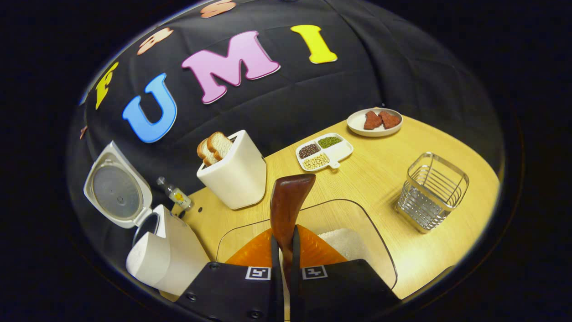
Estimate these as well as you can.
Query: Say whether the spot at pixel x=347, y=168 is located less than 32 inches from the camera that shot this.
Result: Yep.
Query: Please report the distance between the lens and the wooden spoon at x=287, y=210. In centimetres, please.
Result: Estimated at 9.3 centimetres.
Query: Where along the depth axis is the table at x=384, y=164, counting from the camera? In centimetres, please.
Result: Close to 28.6 centimetres.
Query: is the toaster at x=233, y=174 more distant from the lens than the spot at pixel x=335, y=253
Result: Yep.
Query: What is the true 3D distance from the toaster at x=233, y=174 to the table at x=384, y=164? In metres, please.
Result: I get 0.351 metres.
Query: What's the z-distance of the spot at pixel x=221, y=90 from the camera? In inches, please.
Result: That's 19.2 inches.
